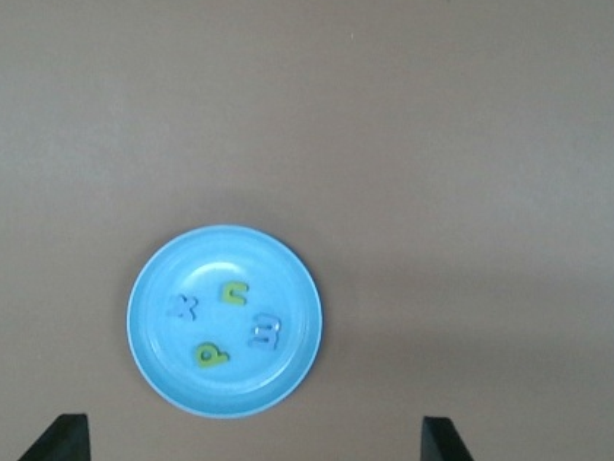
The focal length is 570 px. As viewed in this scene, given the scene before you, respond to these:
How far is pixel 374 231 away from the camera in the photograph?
61.2 cm

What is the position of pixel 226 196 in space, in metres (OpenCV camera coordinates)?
(-0.085, -0.036, 0.598)

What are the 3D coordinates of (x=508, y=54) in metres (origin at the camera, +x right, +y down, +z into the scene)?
(0.217, -0.190, 0.616)

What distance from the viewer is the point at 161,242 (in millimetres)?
594

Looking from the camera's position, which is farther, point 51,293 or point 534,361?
point 534,361

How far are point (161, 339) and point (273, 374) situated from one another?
0.12 m

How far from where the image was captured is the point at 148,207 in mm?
591

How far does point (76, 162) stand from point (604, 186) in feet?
1.88

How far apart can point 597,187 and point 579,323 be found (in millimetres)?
152

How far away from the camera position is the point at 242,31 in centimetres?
59.2

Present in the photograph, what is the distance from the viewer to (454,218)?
2.029 ft

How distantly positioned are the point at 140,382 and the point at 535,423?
0.44 m

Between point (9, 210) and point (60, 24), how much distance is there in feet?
0.66

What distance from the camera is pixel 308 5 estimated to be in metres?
0.60

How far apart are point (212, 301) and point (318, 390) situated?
0.495 feet

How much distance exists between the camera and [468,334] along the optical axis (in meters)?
0.62

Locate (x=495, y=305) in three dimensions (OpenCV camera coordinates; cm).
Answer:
(20.6, 8.3, 62.6)

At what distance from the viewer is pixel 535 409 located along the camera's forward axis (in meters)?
0.64

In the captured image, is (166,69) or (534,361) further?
(534,361)

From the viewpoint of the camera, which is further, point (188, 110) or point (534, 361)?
point (534, 361)

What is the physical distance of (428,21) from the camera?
607 mm
